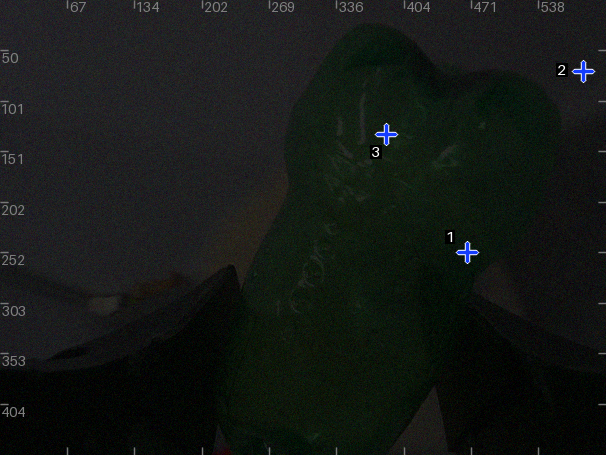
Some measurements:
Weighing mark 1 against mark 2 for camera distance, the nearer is mark 1.
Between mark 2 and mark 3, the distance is 51.1 cm.
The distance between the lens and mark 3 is 8.9 cm.
